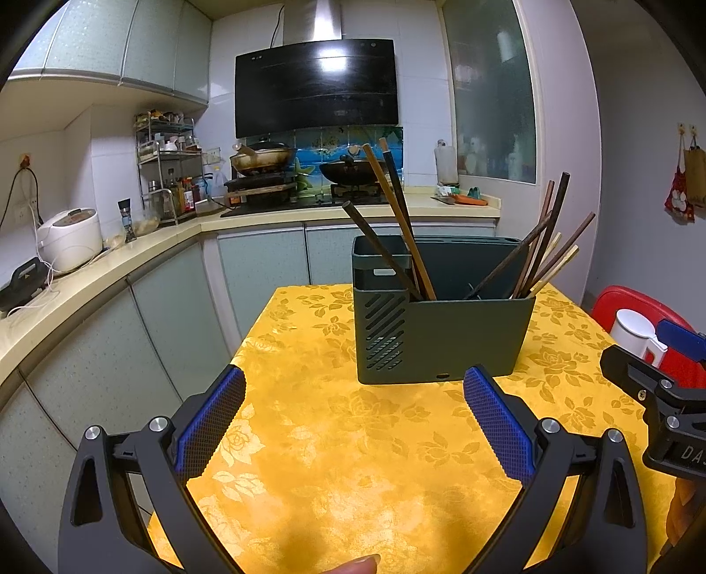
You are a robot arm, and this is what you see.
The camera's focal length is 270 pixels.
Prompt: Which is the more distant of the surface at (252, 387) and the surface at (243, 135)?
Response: surface at (243, 135)

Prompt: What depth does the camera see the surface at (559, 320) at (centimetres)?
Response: 40.6

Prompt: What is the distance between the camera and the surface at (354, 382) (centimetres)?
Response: 32.8

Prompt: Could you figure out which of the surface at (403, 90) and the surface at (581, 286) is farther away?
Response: surface at (403, 90)

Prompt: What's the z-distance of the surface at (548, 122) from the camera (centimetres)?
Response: 53.9

